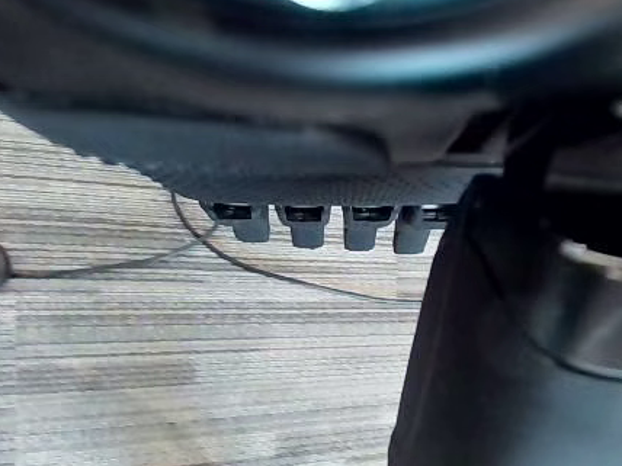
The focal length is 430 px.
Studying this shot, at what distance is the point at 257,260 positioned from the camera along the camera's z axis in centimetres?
58.9

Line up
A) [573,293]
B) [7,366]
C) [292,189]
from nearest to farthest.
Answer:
[573,293]
[292,189]
[7,366]

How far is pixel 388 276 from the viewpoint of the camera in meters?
0.630

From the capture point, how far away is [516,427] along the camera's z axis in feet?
0.130

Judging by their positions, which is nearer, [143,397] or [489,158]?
[489,158]

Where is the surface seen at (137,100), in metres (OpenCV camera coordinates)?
(-0.019, -0.014, 0.052)

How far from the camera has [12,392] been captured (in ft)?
1.663

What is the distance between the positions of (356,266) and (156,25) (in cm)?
58.5

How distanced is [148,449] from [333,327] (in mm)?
283

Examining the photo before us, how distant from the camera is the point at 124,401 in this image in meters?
0.530

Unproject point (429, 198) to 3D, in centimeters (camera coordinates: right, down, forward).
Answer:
(2.0, -0.6, 7.4)

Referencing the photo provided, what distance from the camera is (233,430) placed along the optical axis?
0.553m

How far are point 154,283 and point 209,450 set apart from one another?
228mm

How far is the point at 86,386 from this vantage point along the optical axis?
524mm

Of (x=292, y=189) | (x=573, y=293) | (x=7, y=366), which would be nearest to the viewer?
(x=573, y=293)

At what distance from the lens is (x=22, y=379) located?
1.676 ft

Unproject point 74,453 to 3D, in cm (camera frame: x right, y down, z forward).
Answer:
(-28.5, 26.6, 51.2)

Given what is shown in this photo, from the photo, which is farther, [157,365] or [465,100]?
[157,365]

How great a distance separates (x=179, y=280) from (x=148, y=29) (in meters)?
0.546

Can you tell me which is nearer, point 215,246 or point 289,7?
point 289,7

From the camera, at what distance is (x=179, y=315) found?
21.96 inches

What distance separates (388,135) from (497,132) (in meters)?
0.012
